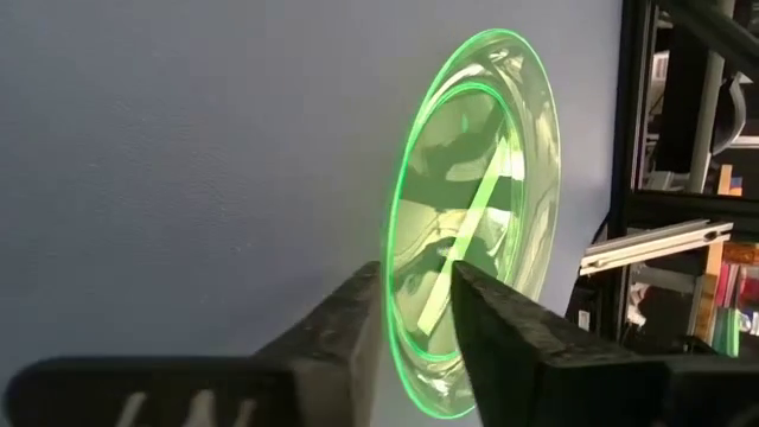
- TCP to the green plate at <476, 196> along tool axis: 2 in.
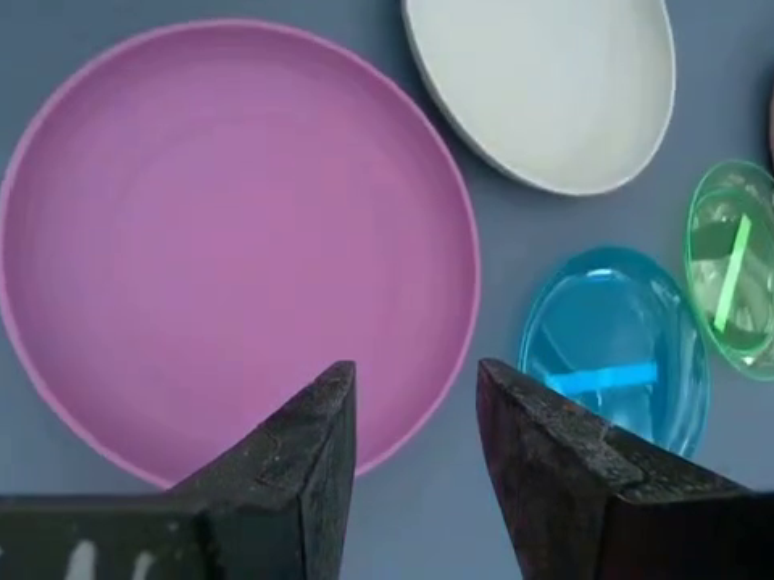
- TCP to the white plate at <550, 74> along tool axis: 9 in.
